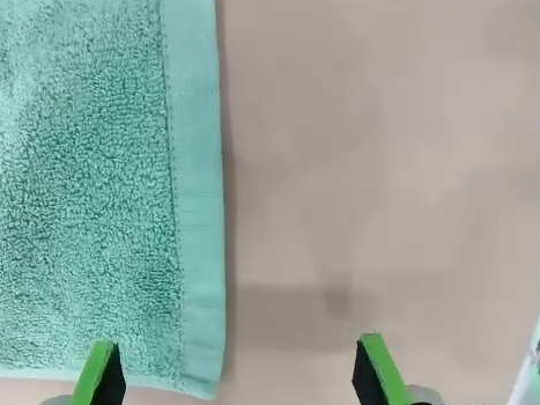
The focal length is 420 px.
Query: Can you tell how far the towel at x=32, y=155 is from the camera?
Result: Approximately 135 millimeters
Query: Can you tell how far point x=234, y=153 is from the camera?
Result: Approximately 139 millimeters
Query: Can you tell how far point x=96, y=67 is from the camera?
Result: Approximately 128 millimeters
